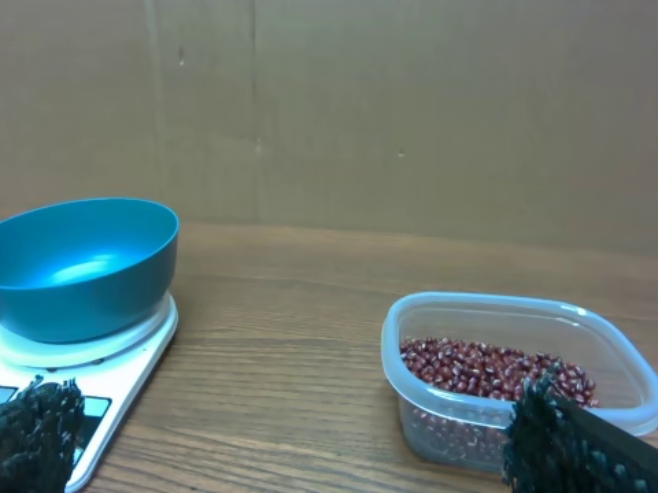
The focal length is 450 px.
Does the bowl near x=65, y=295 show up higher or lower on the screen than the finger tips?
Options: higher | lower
higher
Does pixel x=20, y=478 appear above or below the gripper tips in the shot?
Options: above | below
below
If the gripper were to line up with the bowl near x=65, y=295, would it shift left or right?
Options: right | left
left
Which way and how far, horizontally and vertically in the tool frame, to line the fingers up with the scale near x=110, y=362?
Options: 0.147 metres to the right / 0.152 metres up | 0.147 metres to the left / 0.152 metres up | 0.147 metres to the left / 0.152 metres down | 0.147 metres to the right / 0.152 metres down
0.147 metres to the left / 0.152 metres down
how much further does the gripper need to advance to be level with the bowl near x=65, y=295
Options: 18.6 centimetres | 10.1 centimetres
18.6 centimetres
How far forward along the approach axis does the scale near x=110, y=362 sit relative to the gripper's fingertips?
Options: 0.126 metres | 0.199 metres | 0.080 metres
0.199 metres
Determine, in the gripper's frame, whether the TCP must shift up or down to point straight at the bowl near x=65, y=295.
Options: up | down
down
